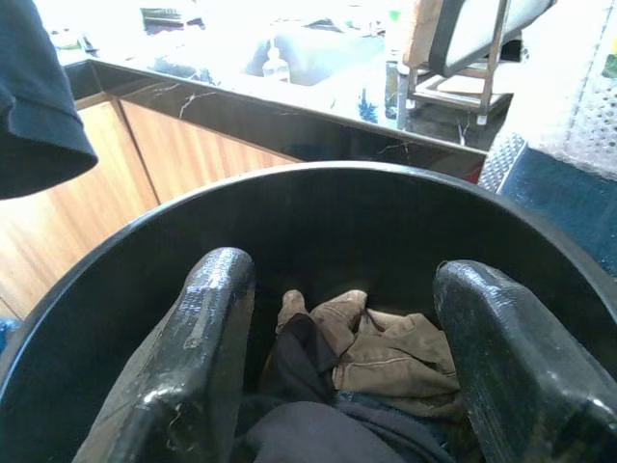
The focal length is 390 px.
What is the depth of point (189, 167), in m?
1.065
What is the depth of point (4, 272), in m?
1.138
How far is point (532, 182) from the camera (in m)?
0.343
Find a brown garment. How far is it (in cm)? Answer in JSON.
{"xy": [395, 357], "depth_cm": 32.5}
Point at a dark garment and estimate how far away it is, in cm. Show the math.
Position in the image: (301, 362)
Endpoints: (272, 351), (331, 367)
Size in the image = sqrt((331 - 272)^2 + (367 - 351)^2) = 61 px
Actual size: about 5.1 cm
Depth = focal length * actual size / size in the image = 390 * 5.1 / 61 = 32.6 cm
